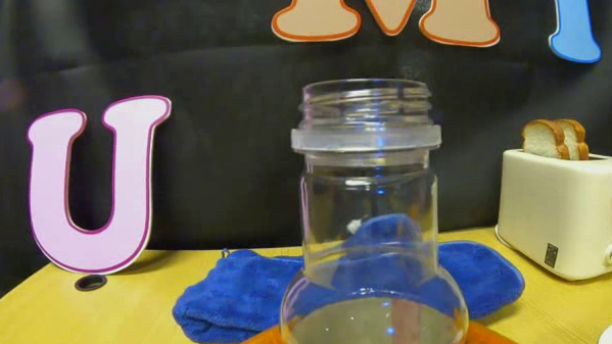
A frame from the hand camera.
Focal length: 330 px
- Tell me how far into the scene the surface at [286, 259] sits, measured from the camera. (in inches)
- Approximately 13.4 inches.
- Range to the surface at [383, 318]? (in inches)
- Approximately 3.2 inches.
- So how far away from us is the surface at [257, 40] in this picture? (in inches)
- Approximately 16.7 inches.
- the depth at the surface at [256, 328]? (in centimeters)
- Approximately 23.9 centimeters.
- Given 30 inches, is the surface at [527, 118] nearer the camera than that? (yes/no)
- Yes.
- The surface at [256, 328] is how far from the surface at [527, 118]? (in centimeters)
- Approximately 49.3 centimeters.
